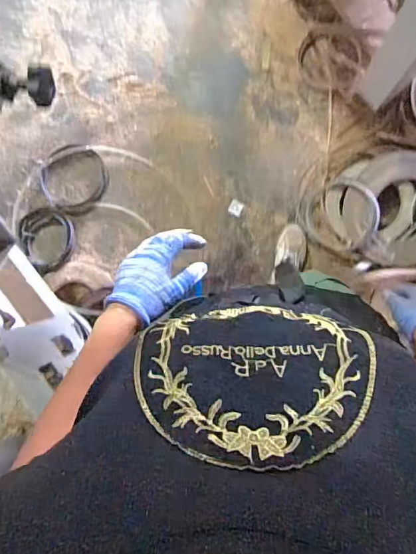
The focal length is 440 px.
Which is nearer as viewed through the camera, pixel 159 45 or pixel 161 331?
pixel 161 331

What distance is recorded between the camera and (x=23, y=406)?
3.168 ft

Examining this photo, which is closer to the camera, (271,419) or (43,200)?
(271,419)

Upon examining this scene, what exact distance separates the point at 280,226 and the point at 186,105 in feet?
1.719

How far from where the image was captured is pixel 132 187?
4.976ft

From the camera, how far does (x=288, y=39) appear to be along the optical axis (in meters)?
1.404

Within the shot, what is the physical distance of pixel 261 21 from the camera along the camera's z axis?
141.3cm

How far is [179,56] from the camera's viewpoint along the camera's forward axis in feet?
4.887

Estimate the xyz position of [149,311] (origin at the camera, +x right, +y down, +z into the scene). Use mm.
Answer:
(-67, 39, 505)

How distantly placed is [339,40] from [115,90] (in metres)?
0.739

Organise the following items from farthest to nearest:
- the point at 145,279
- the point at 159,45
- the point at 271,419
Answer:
the point at 159,45 → the point at 145,279 → the point at 271,419

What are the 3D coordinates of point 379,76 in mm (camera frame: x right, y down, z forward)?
(515, -605, 1335)

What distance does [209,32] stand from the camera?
1.453 metres

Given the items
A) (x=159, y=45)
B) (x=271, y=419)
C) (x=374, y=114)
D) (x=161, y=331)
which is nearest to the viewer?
(x=271, y=419)

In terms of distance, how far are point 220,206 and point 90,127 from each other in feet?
1.746

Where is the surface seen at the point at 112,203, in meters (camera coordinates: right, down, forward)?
(-0.327, -0.252, 1.522)

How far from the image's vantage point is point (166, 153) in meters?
1.508

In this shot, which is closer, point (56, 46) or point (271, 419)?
point (271, 419)

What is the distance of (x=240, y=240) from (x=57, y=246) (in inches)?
25.14

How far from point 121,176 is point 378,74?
34.11 inches

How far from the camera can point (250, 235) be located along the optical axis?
1.456m

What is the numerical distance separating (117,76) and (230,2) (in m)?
0.436

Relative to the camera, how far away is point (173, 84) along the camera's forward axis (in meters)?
1.502
